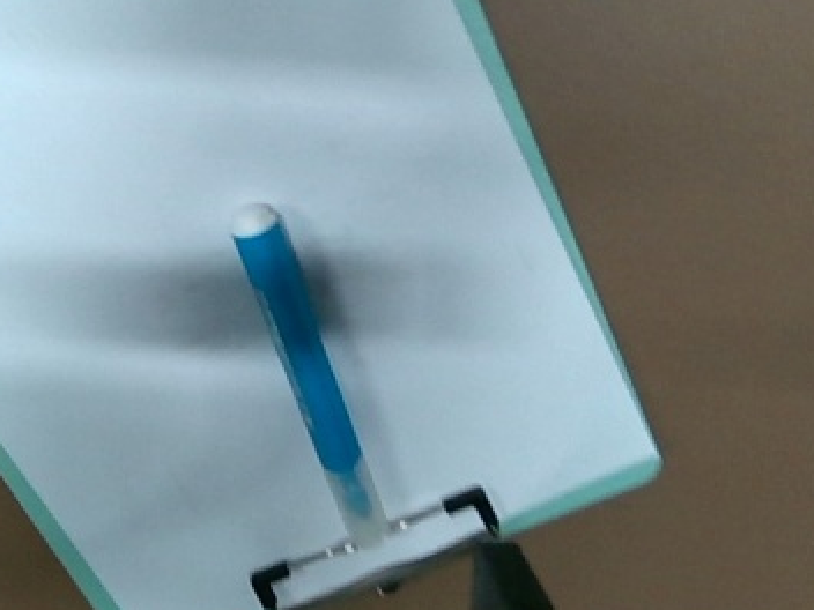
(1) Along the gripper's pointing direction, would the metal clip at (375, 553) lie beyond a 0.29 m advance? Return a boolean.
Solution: false
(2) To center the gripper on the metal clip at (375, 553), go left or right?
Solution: right
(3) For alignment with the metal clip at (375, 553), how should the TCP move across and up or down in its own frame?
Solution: 0.050 m right, 0.079 m down
